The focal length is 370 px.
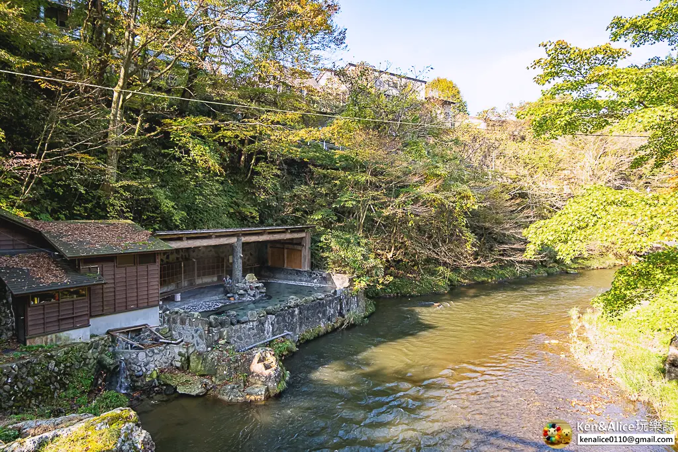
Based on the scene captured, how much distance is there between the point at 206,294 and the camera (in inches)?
639

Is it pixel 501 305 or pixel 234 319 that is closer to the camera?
pixel 234 319

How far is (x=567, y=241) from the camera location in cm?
953

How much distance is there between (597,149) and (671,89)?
53.2 feet

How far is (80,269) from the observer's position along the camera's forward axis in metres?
9.85

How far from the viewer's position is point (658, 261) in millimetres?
9523

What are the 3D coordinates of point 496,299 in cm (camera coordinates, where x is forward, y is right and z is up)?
(2028, 873, -408)

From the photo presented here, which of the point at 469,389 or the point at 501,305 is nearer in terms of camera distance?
the point at 469,389

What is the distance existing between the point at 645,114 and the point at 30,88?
1965cm

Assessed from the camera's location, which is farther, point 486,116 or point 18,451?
point 486,116

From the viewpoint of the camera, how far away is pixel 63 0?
54.7 feet

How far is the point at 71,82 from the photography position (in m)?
11.2

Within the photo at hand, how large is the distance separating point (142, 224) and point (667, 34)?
729 inches

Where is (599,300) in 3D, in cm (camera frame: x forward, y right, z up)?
(997, 711, -202)

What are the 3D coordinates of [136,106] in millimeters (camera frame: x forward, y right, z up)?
(16656, -9218, 5462)

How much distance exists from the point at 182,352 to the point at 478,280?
19.9 meters

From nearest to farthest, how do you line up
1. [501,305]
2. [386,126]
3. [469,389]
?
[469,389] → [501,305] → [386,126]

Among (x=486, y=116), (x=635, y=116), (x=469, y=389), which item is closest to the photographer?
(x=635, y=116)

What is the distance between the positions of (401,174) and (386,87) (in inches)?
370

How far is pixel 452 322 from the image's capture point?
1625 centimetres

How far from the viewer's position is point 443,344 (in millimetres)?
13750

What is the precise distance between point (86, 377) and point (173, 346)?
210 cm

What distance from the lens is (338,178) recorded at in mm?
19859
